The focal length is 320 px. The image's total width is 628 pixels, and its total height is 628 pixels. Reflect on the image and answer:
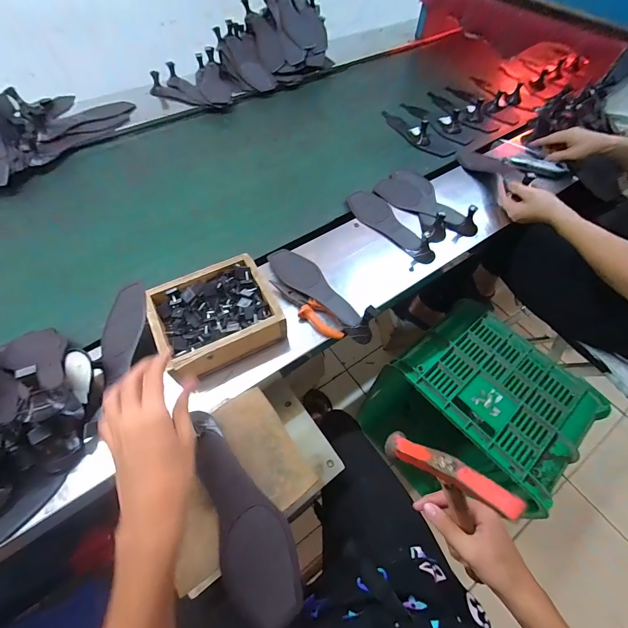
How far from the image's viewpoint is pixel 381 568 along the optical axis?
42.4cm

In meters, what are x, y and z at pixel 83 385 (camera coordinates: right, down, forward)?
(-0.317, 0.098, 0.442)

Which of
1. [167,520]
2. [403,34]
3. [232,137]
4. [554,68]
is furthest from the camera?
[403,34]

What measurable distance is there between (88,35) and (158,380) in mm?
1714

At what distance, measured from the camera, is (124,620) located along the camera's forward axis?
0.255 metres

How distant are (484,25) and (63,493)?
155.6cm

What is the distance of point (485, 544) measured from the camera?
363 millimetres

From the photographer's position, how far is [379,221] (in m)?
0.670

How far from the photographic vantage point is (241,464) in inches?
15.54

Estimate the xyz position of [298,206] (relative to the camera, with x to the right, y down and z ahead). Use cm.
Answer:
(-3.9, -27.2, 81.0)

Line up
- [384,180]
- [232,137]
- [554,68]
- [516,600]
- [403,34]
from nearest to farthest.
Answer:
[516,600], [384,180], [232,137], [554,68], [403,34]

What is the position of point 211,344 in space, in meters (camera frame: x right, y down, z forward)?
(-0.145, 0.044, 0.454)

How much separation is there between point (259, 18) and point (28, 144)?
74.1 centimetres

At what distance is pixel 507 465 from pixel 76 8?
6.713 feet

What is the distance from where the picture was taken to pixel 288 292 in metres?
0.552

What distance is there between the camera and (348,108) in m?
0.932

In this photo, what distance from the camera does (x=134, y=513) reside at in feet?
0.892

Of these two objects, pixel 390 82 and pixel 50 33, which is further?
pixel 50 33

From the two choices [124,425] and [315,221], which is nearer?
[124,425]

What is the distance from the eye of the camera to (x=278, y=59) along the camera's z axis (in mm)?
963

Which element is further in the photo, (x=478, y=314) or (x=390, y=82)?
(x=390, y=82)

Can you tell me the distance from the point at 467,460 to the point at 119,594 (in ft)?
3.844

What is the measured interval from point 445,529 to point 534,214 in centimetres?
58.4
